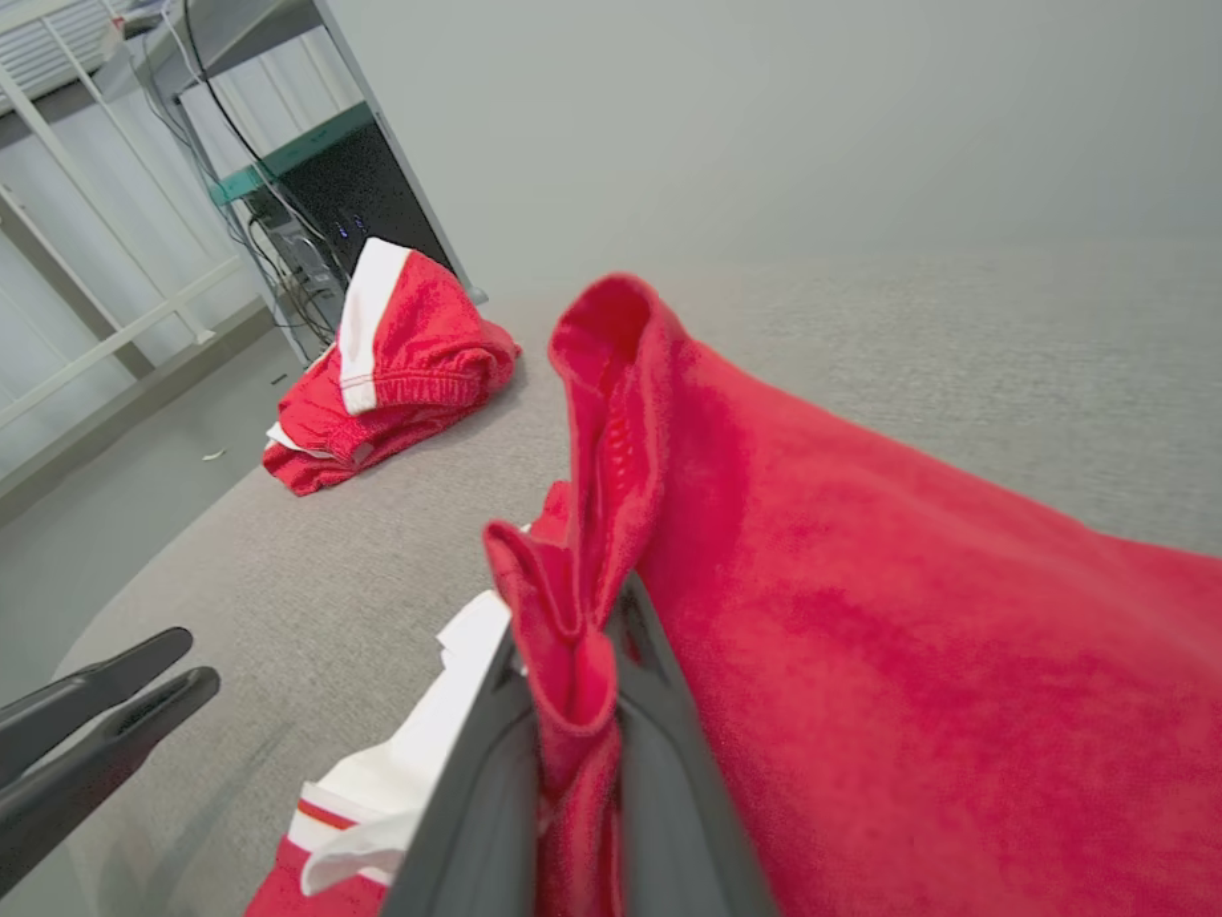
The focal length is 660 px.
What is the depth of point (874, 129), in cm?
54.1
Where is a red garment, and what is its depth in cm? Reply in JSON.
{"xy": [417, 363], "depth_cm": 35.3}
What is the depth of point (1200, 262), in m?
0.259
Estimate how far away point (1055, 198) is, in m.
0.495
